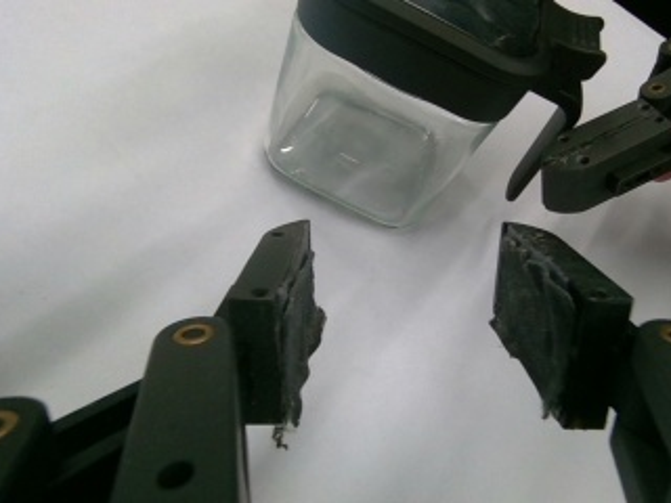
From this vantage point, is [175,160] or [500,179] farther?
[500,179]

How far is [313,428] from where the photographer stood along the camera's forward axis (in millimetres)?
143

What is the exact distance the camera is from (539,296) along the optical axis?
0.287 feet

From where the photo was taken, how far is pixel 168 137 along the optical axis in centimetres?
18.1

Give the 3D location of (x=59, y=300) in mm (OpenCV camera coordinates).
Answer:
(-83, 15, 141)

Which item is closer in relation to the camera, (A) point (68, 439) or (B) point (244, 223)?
(A) point (68, 439)

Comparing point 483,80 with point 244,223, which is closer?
point 483,80

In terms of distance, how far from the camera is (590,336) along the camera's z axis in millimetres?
74

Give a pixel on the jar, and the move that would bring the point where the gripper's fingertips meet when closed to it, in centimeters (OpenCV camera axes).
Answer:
[368, 137], offset (-0.1, -5.5, 10.1)

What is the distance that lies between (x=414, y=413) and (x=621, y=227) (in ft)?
0.549

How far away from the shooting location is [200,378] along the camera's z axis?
0.063 meters

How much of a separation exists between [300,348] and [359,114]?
0.144 metres

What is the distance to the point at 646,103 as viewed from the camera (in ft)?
0.463

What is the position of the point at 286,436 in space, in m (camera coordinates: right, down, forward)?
(-0.015, 0.057, 0.139)

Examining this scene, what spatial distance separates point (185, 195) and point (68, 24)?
9.5 cm

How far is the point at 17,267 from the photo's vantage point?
0.142 m

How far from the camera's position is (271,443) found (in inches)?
5.41

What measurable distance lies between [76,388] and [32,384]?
11mm
